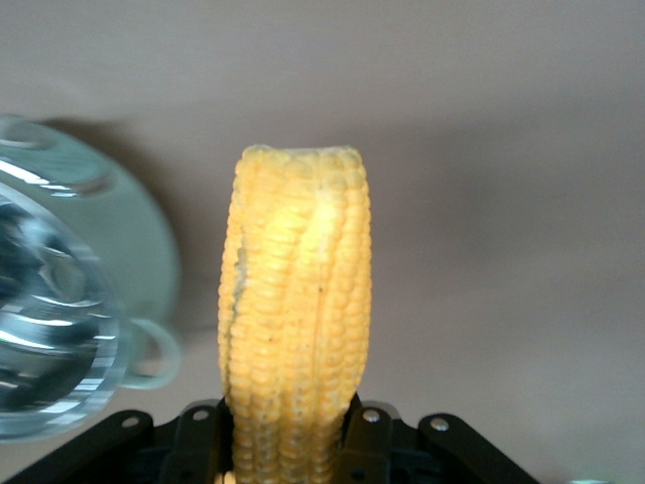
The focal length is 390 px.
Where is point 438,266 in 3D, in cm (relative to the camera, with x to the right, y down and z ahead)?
(12.2, 2.5, 41.7)

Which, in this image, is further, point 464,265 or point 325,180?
point 464,265

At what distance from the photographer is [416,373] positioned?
47.3 cm

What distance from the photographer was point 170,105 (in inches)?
13.72

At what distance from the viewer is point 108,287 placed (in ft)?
0.92

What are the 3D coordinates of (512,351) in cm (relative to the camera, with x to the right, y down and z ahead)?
(22.4, 12.9, 46.4)

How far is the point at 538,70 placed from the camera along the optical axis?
1.130 feet

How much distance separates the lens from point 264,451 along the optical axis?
0.374 feet

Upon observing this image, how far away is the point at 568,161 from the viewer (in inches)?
14.80

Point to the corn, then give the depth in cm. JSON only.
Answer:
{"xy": [295, 332], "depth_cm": 10.7}

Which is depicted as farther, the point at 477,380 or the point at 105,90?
the point at 477,380

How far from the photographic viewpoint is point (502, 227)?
40.1 cm

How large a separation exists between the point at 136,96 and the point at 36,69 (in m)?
0.09

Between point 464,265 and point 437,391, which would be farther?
point 437,391

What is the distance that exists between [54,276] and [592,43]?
501mm

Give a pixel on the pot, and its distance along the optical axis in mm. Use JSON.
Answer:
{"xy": [50, 332], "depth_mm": 337}

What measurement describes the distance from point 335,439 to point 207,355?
37.3 centimetres

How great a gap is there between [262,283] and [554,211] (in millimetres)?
387

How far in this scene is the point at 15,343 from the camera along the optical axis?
33.9cm
